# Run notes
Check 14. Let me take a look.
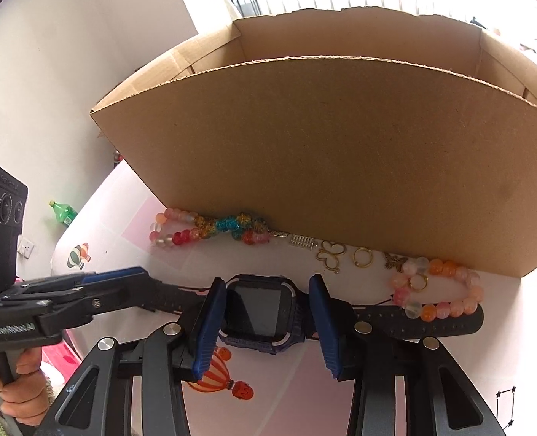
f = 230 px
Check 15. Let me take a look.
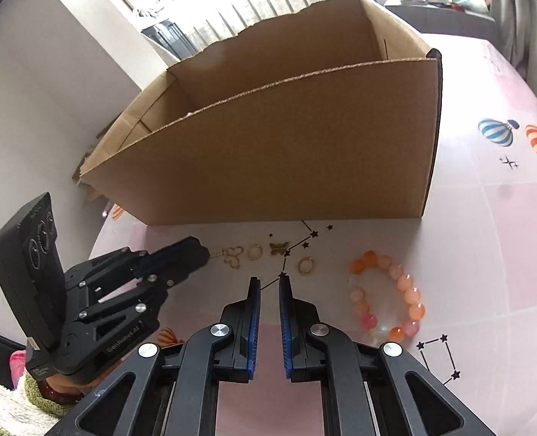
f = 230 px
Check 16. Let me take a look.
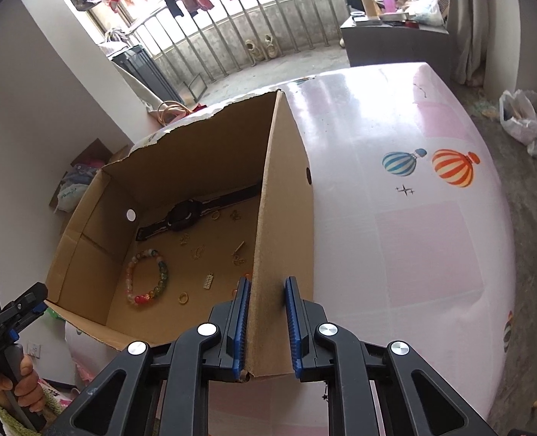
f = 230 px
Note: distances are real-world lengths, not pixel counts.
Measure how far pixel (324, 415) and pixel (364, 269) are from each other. 0.138 meters
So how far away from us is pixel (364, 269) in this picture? 0.199 meters
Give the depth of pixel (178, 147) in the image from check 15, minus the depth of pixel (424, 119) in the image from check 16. -0.153 meters
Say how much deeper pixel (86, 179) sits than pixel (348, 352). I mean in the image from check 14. 0.878 meters
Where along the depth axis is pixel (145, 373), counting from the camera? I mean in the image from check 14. 0.047 meters
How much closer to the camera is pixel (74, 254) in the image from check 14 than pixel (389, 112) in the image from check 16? 0.123 meters
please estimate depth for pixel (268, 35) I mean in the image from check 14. 0.213 meters
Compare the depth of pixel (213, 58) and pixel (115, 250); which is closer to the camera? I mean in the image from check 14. pixel (115, 250)
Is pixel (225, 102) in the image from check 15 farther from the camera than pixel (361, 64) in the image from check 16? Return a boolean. false
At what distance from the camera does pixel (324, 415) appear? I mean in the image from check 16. 0.139 meters
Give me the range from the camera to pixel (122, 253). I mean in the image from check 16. 0.343 meters
